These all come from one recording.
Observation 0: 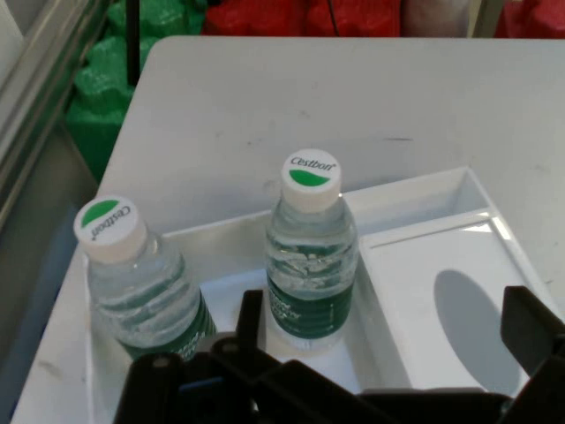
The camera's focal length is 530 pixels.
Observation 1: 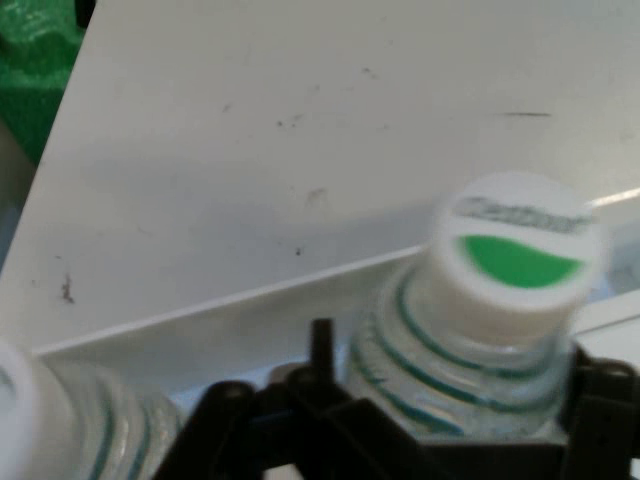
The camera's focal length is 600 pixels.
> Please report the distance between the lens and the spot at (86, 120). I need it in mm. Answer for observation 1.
382
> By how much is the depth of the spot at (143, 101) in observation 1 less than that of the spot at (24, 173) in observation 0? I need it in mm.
228
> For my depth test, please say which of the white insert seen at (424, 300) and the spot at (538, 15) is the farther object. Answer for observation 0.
spot at (538, 15)
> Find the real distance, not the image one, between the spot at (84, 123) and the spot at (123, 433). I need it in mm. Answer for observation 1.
296
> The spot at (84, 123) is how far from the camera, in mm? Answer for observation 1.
380
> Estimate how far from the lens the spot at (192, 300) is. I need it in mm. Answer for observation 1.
316
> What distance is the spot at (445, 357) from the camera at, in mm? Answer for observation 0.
330
